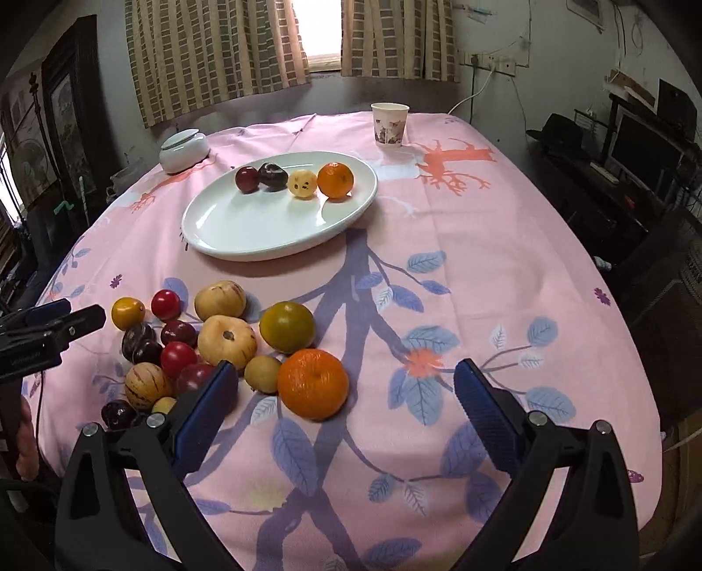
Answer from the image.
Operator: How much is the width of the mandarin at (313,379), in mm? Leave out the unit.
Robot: 44
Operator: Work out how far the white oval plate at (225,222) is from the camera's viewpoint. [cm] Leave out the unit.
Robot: 32.3
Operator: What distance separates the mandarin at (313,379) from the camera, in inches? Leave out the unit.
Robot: 6.0
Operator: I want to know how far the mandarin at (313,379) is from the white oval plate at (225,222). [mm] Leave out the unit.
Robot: 261
